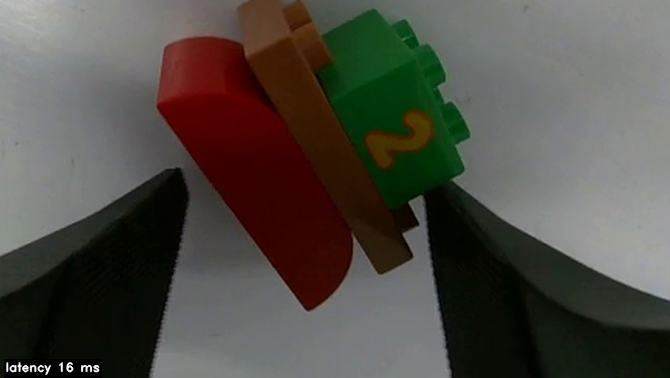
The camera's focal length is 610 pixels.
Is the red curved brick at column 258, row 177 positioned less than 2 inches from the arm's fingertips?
yep
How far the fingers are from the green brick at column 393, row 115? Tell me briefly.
Estimated at 1.5 inches.
